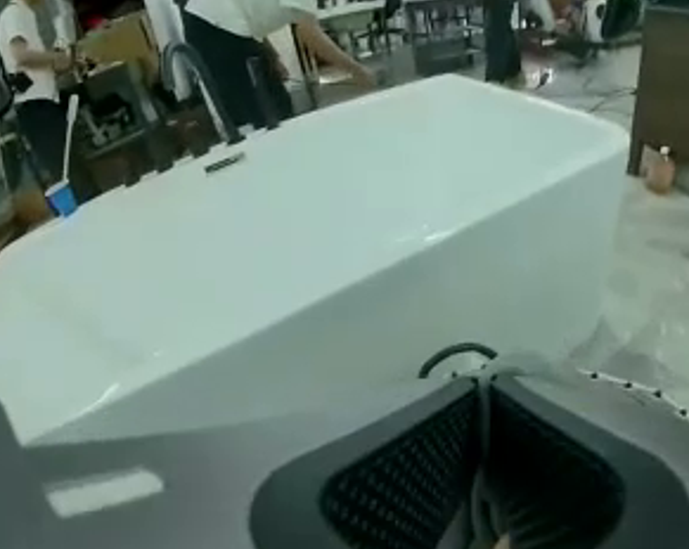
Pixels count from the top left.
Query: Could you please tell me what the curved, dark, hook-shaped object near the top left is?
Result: A faucet
Query: How far does the point at x=460, y=190 lie from the point of view of this shot? Answer in a sentence.
Result: The image puts the point at x=460, y=190 at a depth of 971 millimetres.
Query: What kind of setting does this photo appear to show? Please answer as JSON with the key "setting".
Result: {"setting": "indoor workshop or showroom"}
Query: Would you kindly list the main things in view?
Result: In view are a white bathtub, a dark curved faucet, a blue cup with a white handle sticking out, a small bottle on the floor, some people in the background, and part of the gripper.
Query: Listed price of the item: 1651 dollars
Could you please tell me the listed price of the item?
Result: The listed price of the item is 1651 dollars.
